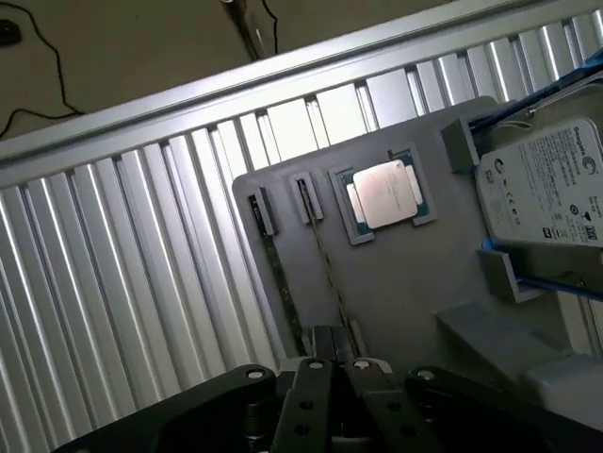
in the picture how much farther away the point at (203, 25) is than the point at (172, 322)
That's about 81.8 cm.
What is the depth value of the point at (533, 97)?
18.3 cm from the camera.
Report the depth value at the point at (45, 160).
29.3 cm.
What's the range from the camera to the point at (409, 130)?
27.5 cm.
